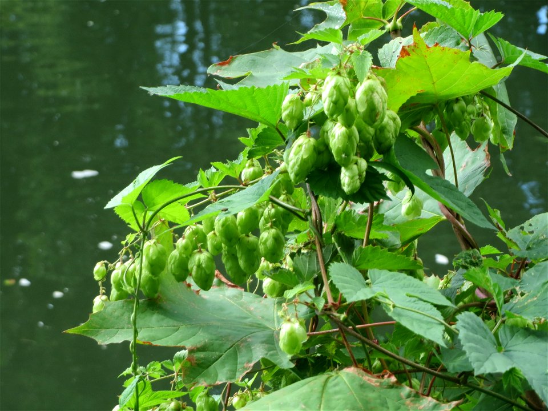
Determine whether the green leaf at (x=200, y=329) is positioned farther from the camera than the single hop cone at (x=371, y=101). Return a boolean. true
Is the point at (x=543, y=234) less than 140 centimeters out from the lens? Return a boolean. true
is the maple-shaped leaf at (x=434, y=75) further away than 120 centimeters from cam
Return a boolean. false
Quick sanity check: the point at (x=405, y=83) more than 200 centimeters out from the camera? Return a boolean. false
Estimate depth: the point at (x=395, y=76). approx. 66.8 centimeters
